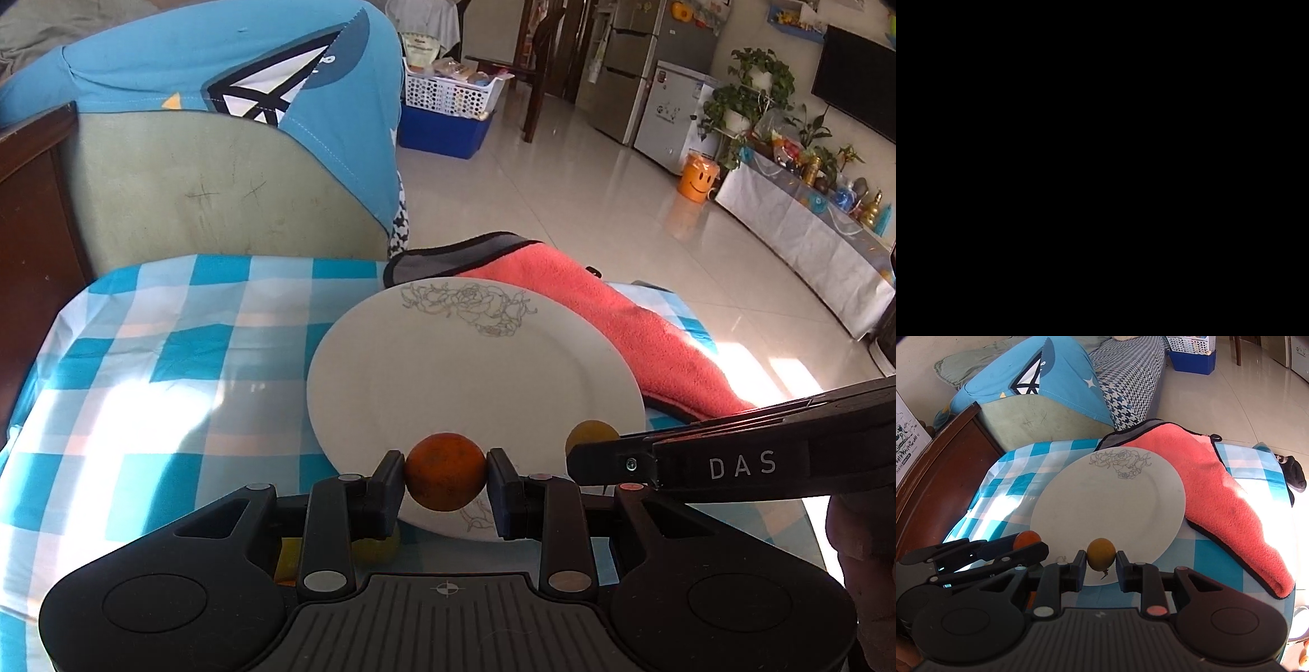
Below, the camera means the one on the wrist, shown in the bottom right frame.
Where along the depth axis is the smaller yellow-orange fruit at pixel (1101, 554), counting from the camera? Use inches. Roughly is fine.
It's 5 inches away.
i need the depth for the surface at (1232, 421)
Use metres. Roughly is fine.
Approximately 0.71 metres.
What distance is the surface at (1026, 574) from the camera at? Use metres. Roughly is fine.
Roughly 0.08 metres from the viewpoint.
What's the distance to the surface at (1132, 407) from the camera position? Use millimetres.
It's about 416 millimetres away.
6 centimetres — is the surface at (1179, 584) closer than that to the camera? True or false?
False.
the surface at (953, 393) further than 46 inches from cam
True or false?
False.
